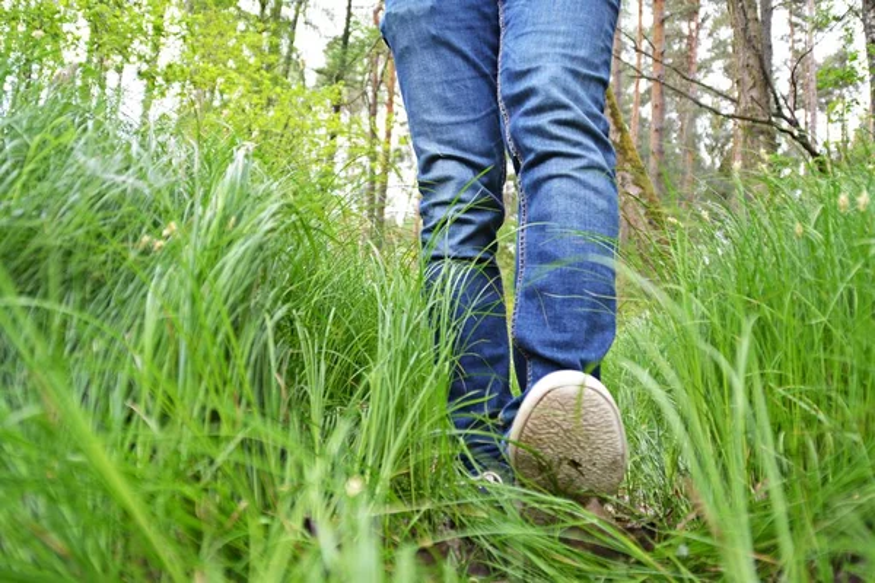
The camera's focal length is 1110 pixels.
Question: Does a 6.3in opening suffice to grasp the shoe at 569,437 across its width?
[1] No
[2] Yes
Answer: 2

